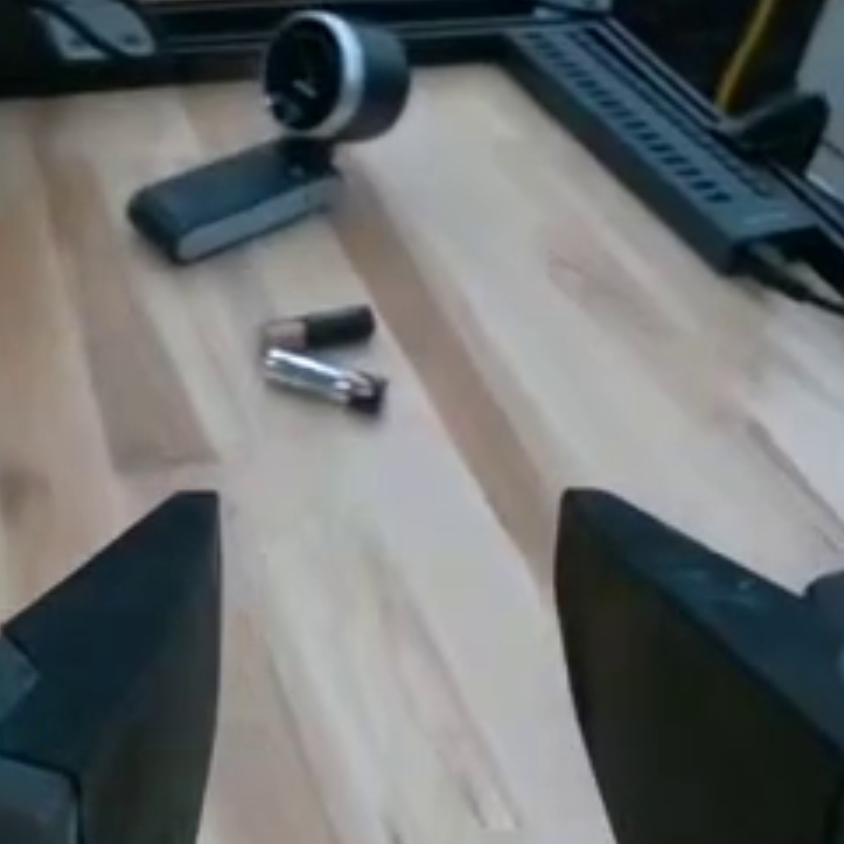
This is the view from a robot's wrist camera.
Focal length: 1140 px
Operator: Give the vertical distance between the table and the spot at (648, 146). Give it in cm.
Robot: 1.9 cm
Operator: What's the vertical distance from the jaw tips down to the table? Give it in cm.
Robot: 23.0 cm
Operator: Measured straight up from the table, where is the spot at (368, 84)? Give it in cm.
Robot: 6.8 cm
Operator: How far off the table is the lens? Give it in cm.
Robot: 31.5 cm
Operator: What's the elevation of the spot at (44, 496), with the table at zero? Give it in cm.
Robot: 0.0 cm
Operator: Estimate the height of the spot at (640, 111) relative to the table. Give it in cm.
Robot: 1.9 cm
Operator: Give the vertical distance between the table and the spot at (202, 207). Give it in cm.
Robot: 1.8 cm
